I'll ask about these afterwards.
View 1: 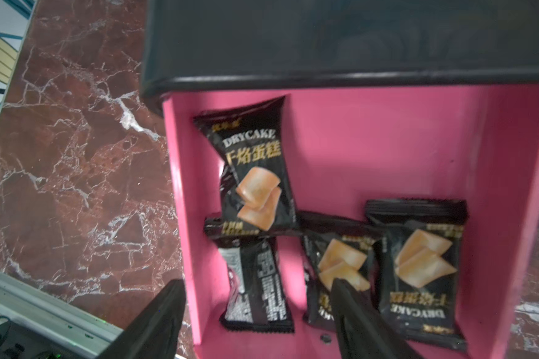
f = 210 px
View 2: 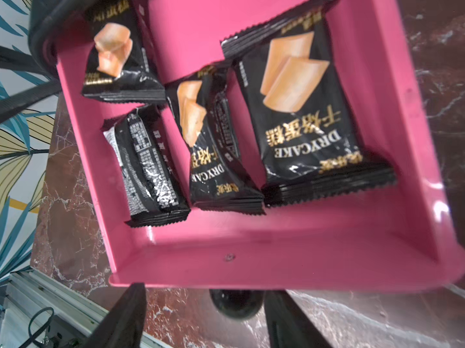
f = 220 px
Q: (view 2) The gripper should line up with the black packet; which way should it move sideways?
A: left
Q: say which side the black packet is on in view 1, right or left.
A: right
